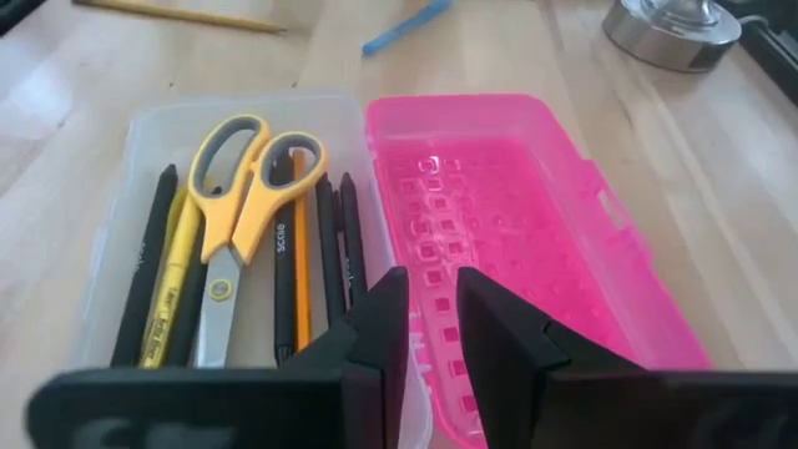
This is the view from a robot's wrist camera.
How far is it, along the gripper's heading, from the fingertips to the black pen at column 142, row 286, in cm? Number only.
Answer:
7.4
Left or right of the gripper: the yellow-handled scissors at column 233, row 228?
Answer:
left
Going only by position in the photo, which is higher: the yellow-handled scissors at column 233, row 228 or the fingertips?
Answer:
the yellow-handled scissors at column 233, row 228
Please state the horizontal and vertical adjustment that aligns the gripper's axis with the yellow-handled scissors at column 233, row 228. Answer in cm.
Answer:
left 9.8, down 2.2
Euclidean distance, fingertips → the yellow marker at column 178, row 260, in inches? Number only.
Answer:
6.1
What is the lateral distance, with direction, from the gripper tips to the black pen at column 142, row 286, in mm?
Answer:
left 134
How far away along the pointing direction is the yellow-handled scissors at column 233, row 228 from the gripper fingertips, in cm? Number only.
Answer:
10.3
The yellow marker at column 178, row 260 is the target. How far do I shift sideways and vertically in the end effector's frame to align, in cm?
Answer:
left 12.2, down 3.3
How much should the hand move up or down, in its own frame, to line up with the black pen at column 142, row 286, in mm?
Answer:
down 40
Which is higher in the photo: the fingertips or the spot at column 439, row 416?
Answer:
the fingertips
